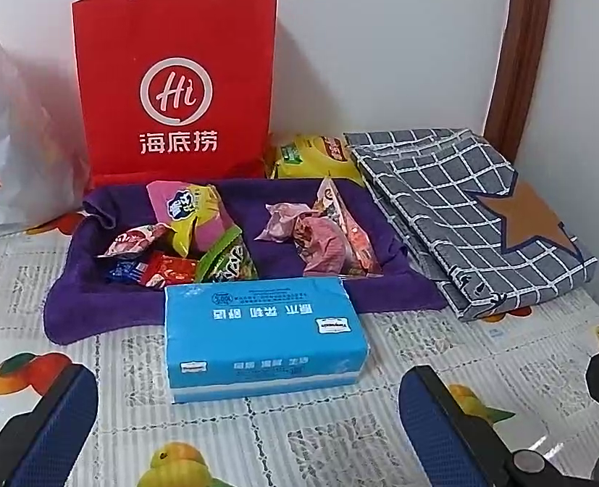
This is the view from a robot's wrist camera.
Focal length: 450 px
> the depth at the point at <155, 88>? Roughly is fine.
~47 centimeters.
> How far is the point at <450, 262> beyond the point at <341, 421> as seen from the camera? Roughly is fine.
~12 centimeters.
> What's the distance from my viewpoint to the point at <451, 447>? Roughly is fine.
~9 centimeters.
